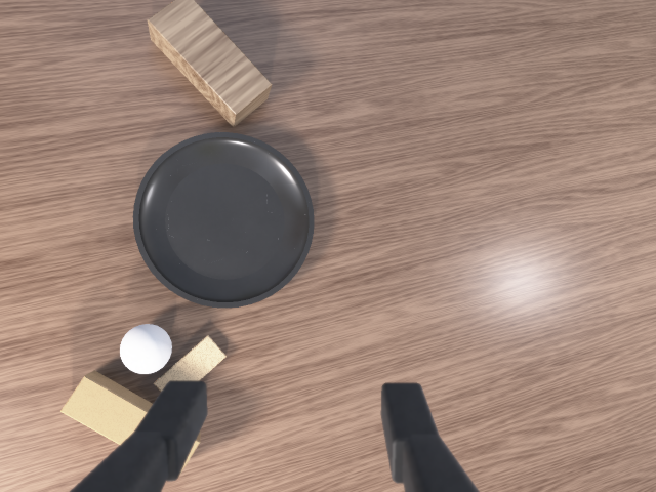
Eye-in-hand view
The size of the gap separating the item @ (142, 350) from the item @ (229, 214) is 2.9 cm.
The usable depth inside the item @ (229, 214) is 1.2 cm.
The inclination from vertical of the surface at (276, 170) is 61 degrees.
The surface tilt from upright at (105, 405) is 90 degrees.
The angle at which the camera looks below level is 75 degrees.
